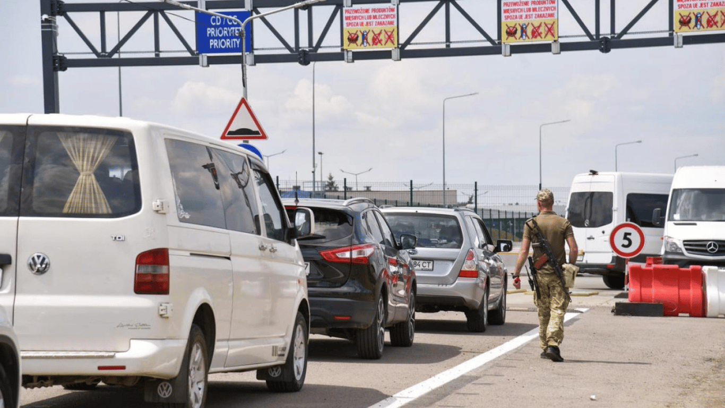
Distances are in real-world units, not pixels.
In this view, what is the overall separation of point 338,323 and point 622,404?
11.3 ft

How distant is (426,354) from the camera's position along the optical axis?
538 inches

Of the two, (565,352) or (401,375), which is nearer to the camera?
(401,375)

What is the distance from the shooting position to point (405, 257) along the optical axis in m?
14.4

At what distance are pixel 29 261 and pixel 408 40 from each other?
87.3ft

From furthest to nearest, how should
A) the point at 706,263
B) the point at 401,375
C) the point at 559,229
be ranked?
the point at 706,263
the point at 559,229
the point at 401,375

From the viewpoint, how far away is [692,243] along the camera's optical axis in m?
24.1

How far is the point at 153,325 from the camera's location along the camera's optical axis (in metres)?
7.11

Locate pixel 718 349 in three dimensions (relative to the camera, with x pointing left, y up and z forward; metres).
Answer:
(-4.23, -1.73, 14.45)

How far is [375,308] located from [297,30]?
870 inches

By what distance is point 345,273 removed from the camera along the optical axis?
12.3 m

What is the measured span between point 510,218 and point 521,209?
3365 millimetres

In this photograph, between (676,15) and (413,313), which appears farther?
(676,15)

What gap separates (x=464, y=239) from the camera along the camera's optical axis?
16484 millimetres

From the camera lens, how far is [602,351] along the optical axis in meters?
14.3

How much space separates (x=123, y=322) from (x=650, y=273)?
14.2m

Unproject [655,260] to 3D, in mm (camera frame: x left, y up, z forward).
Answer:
(-5484, -1049, 22766)

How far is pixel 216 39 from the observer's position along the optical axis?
3231 cm

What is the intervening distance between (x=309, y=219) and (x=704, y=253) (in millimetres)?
15571

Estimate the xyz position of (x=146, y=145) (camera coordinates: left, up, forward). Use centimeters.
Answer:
(130, 35, 729)

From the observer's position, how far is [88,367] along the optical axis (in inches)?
277

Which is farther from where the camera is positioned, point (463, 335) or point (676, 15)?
point (676, 15)

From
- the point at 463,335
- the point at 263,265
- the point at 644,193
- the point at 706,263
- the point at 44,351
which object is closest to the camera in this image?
the point at 44,351
